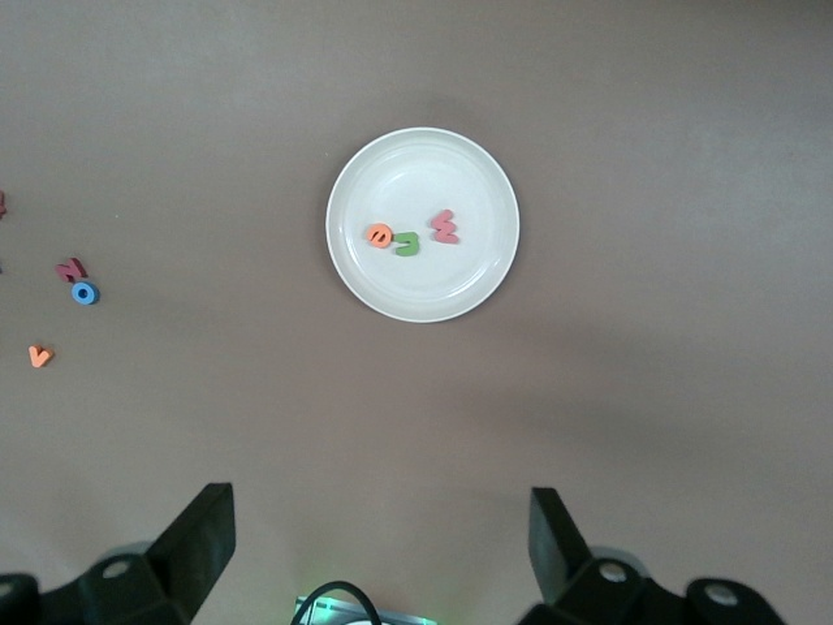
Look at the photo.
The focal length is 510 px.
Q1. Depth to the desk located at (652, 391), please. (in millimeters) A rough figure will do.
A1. That's 580 millimeters.

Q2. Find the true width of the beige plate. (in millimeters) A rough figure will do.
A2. Something like 198 millimeters.

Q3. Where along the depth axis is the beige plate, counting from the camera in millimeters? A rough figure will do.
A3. 540 millimeters, roughly.

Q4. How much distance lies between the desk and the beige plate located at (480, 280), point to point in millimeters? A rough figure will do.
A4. approx 243 millimeters

